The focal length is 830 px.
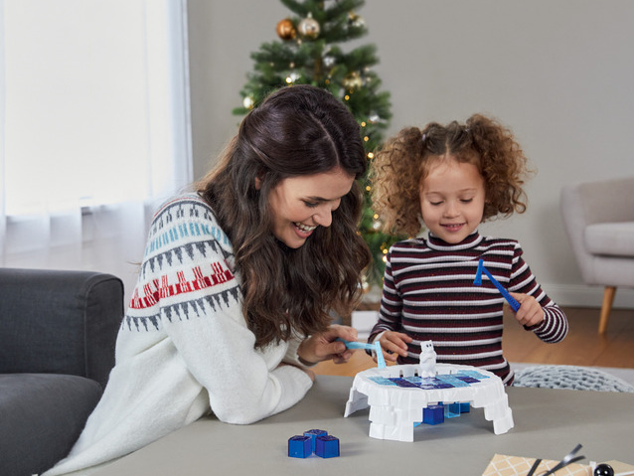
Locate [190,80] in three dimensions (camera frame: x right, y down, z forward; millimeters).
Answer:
(-639, -791, 4196)

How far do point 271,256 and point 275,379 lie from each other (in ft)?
0.54

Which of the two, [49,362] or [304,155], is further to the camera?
[49,362]

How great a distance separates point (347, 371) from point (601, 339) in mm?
1280

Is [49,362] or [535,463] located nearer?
[535,463]

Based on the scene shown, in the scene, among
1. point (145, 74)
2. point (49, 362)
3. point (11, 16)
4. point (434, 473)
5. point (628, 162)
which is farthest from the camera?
point (628, 162)

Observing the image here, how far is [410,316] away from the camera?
4.63ft

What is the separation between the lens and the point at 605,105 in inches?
172

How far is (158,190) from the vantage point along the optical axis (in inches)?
150

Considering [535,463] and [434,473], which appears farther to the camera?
[434,473]

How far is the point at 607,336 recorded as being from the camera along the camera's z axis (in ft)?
12.1

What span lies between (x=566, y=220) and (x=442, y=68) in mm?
1235

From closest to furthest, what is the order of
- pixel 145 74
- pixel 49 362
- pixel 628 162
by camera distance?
pixel 49 362 → pixel 145 74 → pixel 628 162

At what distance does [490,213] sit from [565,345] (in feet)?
7.32

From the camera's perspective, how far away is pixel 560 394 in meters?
1.17

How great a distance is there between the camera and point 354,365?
315 centimetres

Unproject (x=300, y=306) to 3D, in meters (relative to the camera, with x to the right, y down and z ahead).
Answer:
(-0.02, 0.10, 1.22)

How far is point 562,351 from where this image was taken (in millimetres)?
3387

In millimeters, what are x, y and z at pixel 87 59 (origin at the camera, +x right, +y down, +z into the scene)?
(-893, -697, 3235)

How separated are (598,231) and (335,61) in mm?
1356

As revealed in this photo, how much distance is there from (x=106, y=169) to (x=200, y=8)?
1.30 m

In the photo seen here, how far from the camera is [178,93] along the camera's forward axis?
3.96 m

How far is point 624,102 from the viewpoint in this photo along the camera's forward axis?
14.2 feet
